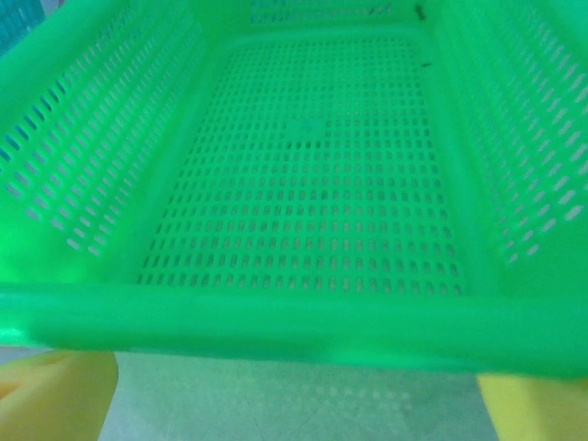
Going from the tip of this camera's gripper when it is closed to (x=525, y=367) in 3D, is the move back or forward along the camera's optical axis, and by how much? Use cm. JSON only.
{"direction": "back", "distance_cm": 2.4}

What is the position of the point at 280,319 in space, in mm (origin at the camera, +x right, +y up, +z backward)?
(-2, -21, -78)

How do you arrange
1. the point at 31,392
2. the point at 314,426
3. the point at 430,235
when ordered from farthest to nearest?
the point at 430,235 > the point at 314,426 > the point at 31,392

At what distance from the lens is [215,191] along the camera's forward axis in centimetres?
22.8

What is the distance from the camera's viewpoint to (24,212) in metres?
0.15

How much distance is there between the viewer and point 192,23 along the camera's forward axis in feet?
0.98

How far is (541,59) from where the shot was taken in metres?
0.17

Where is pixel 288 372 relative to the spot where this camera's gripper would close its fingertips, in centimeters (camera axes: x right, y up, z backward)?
(-0.2, -3.2, -6.8)

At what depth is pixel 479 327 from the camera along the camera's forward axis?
0.237 feet

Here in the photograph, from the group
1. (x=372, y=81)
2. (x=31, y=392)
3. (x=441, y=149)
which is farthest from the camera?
(x=372, y=81)

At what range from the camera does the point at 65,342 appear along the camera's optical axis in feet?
0.27

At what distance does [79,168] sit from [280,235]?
107 millimetres

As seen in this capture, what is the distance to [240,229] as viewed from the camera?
0.690 feet

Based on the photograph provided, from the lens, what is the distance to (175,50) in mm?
270

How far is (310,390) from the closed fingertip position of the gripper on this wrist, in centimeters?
7.3

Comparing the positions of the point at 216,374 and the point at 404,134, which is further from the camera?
the point at 404,134

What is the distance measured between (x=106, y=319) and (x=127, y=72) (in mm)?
185

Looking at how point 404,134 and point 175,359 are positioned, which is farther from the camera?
point 404,134

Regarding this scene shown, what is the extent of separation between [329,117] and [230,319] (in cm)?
21.1

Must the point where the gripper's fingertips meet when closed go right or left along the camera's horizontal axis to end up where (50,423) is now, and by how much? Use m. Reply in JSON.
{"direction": "left", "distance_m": 0.049}

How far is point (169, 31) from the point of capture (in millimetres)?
266

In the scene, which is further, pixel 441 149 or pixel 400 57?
pixel 400 57

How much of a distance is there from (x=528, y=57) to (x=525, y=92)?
0.02 m

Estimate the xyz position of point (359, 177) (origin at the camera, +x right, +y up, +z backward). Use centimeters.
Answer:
(4.3, 2.7, -22.2)

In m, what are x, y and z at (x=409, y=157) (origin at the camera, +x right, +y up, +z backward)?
(0.076, 0.041, -0.230)

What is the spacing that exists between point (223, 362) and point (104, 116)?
5.71 inches

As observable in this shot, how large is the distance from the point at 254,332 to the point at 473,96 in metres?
0.23
